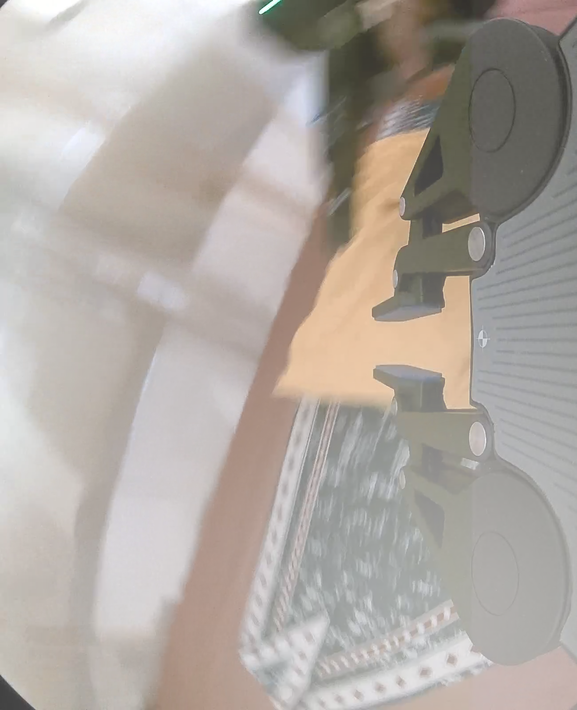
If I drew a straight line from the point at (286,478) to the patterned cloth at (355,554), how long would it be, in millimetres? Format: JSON {"result_mm": 86}
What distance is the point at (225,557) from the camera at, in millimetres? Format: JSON {"result_mm": 258}
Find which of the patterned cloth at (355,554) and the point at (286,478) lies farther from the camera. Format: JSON {"result": "point at (286,478)"}
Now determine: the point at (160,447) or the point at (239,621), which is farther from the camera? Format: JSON {"result": "point at (160,447)"}
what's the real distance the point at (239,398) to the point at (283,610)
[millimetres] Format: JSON {"result_mm": 236}
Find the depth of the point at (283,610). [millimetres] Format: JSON {"result_mm": 189}
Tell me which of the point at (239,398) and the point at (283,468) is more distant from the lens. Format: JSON {"result": "point at (239,398)"}
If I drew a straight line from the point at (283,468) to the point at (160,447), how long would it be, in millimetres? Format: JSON {"result_mm": 144}
